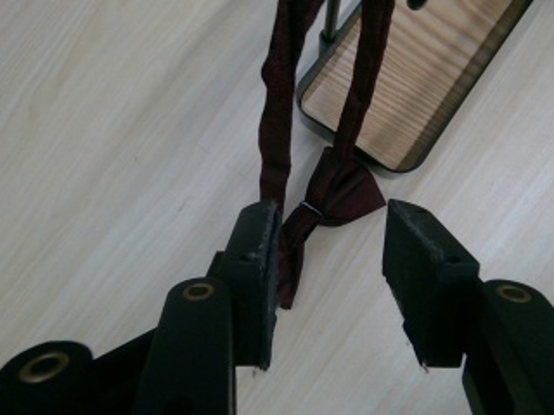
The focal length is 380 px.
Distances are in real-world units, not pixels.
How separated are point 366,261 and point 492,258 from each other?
91 millimetres

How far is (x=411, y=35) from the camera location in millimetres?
271

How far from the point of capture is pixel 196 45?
0.967 feet

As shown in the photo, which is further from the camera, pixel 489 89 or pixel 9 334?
pixel 9 334

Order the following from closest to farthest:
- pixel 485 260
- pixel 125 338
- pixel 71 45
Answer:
1. pixel 485 260
2. pixel 125 338
3. pixel 71 45

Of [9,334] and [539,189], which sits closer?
[539,189]

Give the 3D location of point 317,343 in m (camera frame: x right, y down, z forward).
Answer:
(0.029, 0.097, 0.267)

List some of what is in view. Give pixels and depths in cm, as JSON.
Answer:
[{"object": "bow", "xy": [340, 185], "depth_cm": 26.2}]

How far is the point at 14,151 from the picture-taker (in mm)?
303

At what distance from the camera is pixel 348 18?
26.8cm

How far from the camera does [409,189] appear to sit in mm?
270

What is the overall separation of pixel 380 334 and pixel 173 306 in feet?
0.75

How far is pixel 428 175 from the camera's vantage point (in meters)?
0.27

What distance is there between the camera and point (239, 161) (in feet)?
0.93

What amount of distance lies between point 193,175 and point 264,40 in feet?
0.39

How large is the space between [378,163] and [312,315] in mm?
117

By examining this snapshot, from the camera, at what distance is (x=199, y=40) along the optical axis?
295mm

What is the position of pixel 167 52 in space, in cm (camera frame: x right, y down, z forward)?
(-8.5, -12.0, 29.7)
